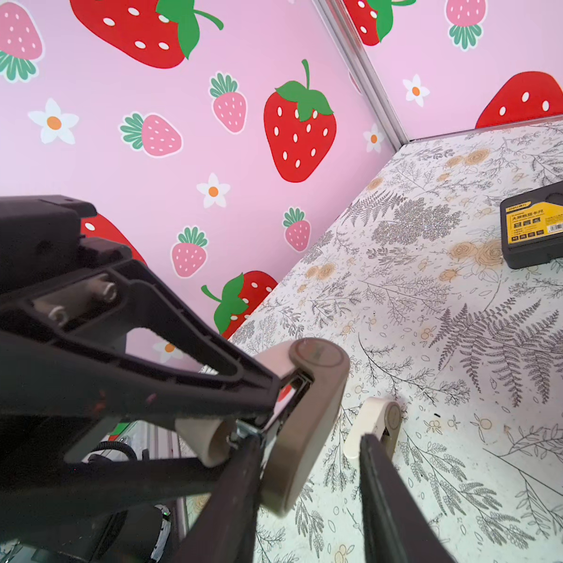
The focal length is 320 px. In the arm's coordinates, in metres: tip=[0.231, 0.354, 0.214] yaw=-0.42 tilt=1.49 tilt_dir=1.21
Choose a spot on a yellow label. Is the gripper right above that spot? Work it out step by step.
Yellow label: at (546, 219)
Going straight down, the gripper lands at: (307, 453)
Gap right in the image ≈ 0.179 m
Gap up in the image ≈ 0.244 m
Image right, in the arm's axes = (cos(yaw), sin(yaw)) = (cos(-0.42), sin(-0.42)) = (0.913, -0.408)
Image up, in the arm's axes = (-sin(yaw), cos(yaw)) = (0.408, 0.913)
Move = gap right × image right + gap up × image up = 0.179 × (0.913, -0.408) + 0.244 × (0.408, 0.913) = (0.263, 0.150) m
Goal = tip + move = (0.231, 0.354) + (0.263, 0.150) = (0.494, 0.504) m
Distance to move = √(0.263² + 0.150²) = 0.303 m
Lined up (within 0.02 m)? 0.303 ≥ 0.02, so no
